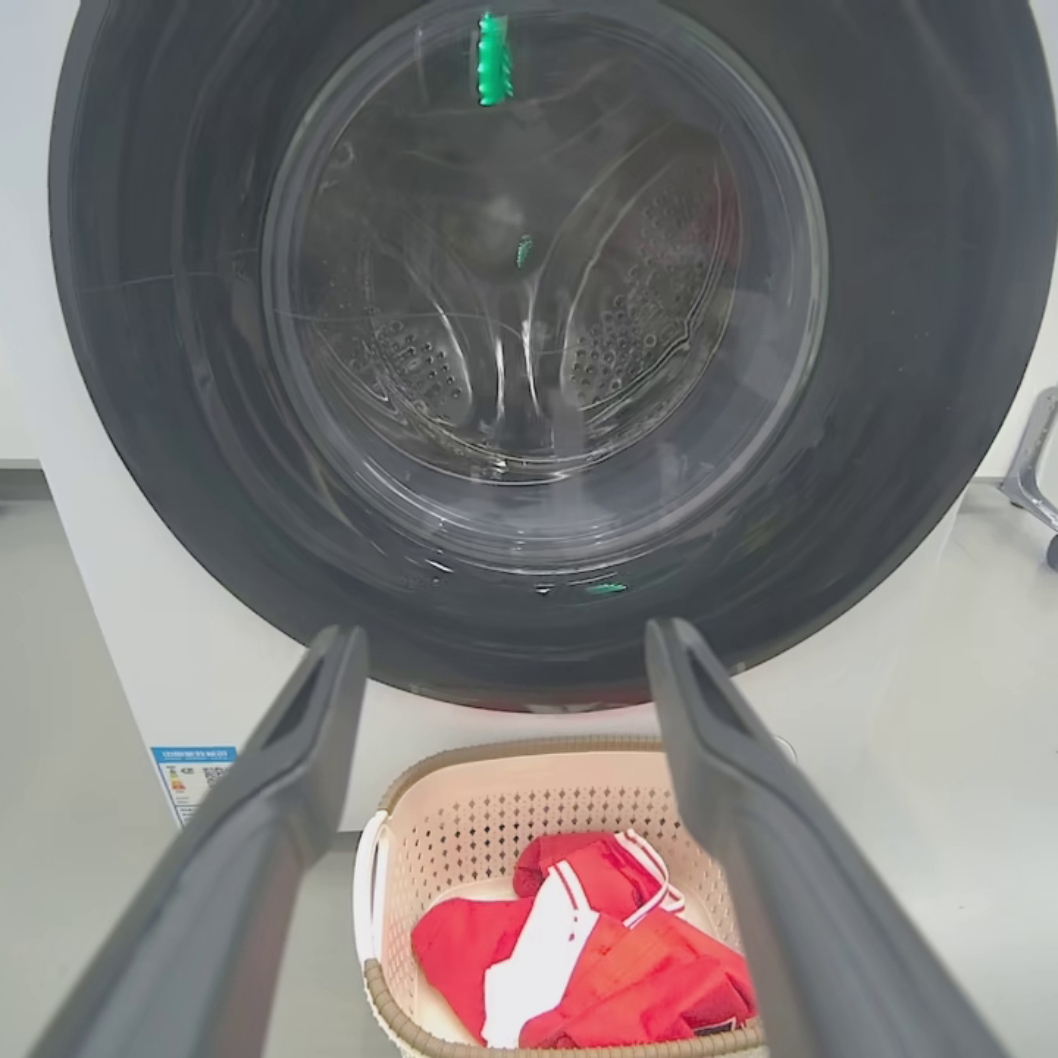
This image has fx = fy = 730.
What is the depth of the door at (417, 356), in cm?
33.8
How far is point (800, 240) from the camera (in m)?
0.361
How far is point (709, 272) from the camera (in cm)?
40.1
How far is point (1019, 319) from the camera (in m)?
0.315
